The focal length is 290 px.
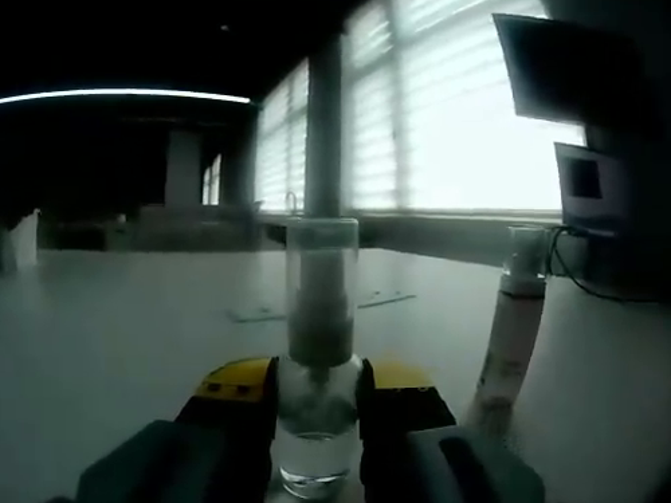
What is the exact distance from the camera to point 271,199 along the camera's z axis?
2.747m

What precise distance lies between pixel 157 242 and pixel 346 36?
6.014 feet

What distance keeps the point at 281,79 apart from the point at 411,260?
258.1 cm

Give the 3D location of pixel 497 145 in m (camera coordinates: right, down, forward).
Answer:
(0.671, -0.419, 0.984)

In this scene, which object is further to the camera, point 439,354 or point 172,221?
point 172,221

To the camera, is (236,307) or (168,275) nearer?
(236,307)

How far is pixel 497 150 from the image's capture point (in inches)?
38.91

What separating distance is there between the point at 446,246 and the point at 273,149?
6.776 feet

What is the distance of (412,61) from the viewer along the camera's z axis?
125.4 centimetres

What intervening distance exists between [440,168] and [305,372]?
131.9 centimetres

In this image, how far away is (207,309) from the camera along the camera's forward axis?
336mm

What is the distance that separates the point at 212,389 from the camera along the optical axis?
0.268ft

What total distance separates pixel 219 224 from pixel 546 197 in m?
1.272

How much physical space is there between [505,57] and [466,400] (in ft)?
2.664

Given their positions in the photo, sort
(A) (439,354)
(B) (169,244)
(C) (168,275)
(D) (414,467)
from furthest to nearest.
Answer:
1. (B) (169,244)
2. (C) (168,275)
3. (A) (439,354)
4. (D) (414,467)

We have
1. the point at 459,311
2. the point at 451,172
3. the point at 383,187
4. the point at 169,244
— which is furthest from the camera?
the point at 383,187

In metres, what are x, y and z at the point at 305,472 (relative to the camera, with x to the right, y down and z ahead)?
(-0.009, 0.089, 0.090)

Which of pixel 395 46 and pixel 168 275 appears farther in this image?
pixel 395 46

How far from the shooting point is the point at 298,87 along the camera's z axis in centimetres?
223.4

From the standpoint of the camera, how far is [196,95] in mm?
2870

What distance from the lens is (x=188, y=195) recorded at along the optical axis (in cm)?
360.6

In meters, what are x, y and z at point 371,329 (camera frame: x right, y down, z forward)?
(0.038, 0.082, 0.294)

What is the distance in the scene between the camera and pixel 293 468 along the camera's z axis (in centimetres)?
9.2
